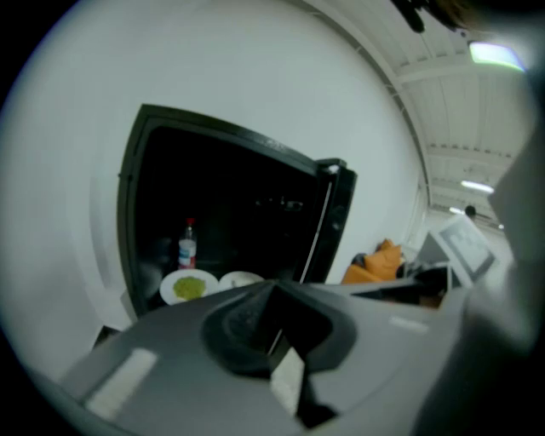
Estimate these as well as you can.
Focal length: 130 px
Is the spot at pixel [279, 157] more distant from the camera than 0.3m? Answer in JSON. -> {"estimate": false}
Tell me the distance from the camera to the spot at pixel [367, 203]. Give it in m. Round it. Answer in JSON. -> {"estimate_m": 0.95}
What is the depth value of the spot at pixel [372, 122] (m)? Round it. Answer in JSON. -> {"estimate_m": 0.79}
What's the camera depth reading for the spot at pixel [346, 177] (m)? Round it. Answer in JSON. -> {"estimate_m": 0.23}
